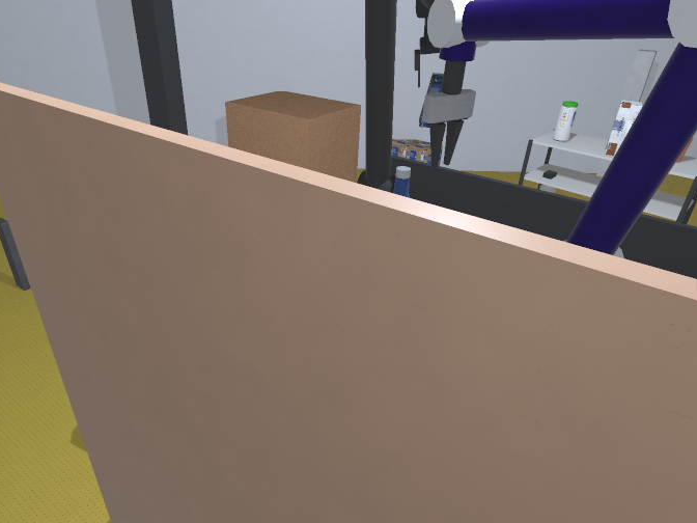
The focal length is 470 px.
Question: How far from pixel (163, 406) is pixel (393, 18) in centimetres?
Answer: 83.1 centimetres

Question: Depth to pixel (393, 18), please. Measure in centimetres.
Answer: 95.7 centimetres

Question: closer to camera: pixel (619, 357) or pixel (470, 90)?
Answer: pixel (619, 357)

